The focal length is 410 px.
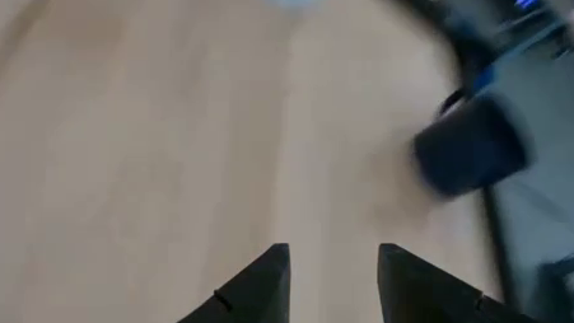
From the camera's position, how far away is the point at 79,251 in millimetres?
210

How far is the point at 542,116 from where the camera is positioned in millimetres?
3565

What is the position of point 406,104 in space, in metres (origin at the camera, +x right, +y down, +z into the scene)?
(0.144, -0.068, 0.498)

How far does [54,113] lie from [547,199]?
10.653 feet

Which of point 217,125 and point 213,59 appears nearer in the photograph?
point 217,125

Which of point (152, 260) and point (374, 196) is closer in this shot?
point (152, 260)

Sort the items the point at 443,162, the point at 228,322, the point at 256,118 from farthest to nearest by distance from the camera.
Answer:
the point at 443,162
the point at 256,118
the point at 228,322

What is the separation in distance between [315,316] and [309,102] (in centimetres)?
19.3

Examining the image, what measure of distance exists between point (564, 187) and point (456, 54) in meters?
3.120

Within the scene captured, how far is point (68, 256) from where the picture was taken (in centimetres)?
20.5

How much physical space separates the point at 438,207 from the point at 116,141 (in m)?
0.333

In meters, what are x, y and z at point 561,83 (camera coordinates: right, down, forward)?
(2.931, -0.831, 4.367)

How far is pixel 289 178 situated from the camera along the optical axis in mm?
325

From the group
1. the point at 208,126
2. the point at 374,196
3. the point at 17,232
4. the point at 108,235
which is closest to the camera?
the point at 17,232

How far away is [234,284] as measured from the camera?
7.7cm

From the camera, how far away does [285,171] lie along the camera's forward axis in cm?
32.6

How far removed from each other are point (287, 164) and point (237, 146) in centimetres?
4.5

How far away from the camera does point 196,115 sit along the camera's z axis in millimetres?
297

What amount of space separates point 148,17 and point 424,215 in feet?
1.020

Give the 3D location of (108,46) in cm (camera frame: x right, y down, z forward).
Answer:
(-11.8, -7.6, 27.9)

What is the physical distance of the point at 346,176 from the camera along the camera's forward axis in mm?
369

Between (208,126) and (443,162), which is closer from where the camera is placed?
(208,126)

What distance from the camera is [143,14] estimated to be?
0.310 meters
